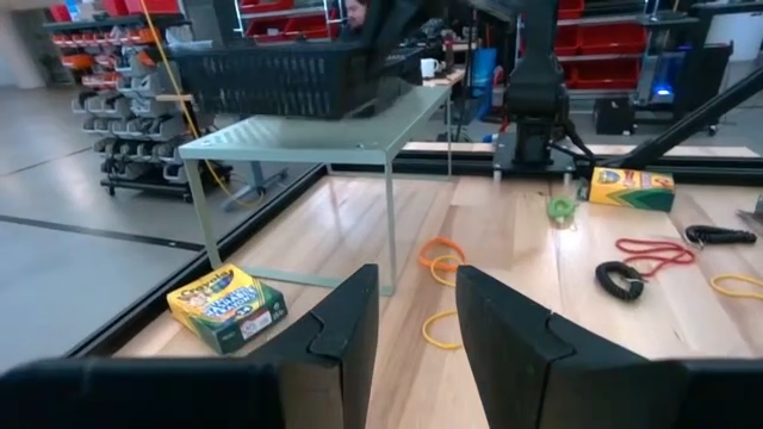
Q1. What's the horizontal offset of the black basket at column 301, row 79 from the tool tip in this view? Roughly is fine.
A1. Left 8 centimetres.

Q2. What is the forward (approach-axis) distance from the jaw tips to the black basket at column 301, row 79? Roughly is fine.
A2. 22 centimetres.

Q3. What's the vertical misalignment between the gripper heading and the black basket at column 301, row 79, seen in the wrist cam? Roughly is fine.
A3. Up 5 centimetres.

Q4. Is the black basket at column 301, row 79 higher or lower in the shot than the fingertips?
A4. Higher.

